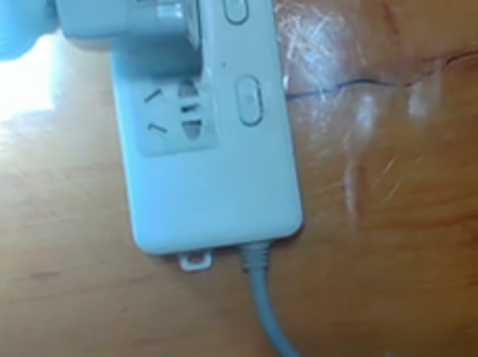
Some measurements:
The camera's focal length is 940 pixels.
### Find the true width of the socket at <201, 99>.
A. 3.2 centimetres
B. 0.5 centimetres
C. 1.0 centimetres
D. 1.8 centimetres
A

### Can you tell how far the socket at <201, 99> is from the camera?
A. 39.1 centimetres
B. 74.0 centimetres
A

